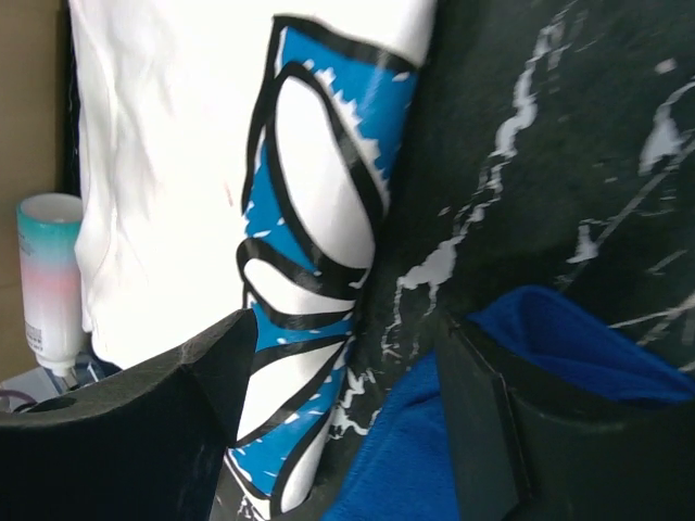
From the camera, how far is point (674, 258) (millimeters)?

Point (674, 258) sits about 121 mm away.

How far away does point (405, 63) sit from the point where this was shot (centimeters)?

About 14.0 cm.

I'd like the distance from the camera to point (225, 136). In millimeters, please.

I'd estimate 195 mm.

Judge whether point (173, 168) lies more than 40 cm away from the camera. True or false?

false

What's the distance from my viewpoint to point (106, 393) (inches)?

Looks like 3.2 in.

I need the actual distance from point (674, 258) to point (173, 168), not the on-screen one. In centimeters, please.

Roughly 20.5 cm in a straight line.

